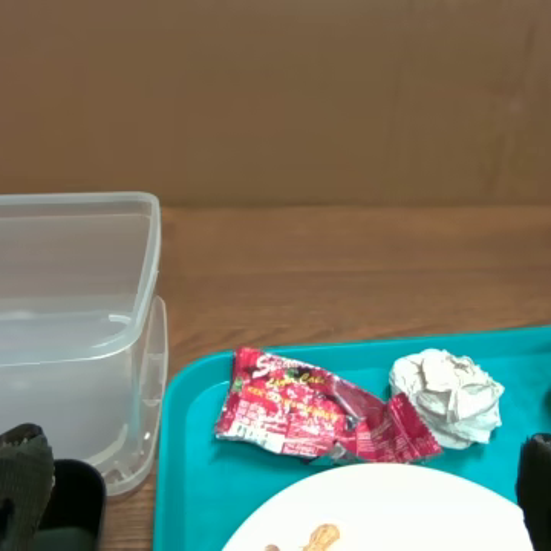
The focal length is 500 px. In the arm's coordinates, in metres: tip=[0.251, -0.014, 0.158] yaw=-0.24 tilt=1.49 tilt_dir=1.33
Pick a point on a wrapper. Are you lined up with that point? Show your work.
Wrapper: pixel (316, 412)
Spot straight below the gripper: below the picture
Offset right in the picture ≈ 0.026 m
Offset up in the picture ≈ 0.156 m
Picture right, in the arm's axes = (cos(yaw), sin(yaw)) = (cos(-0.24), sin(-0.24)) = (0.971, -0.238)
Picture up, in the arm's axes = (-sin(yaw), cos(yaw)) = (0.238, 0.971)
Move = offset right × picture right + offset up × picture up = 0.026 × (0.971, -0.238) + 0.156 × (0.238, 0.971) = (0.062, 0.145) m
Target = tip + move = (0.251, -0.014) + (0.062, 0.145) = (0.313, 0.131) m
Length of the move = √(0.062² + 0.145²) = 0.158 m
Lined up (within 0.02 m)? 0.158 ≥ 0.02, so no
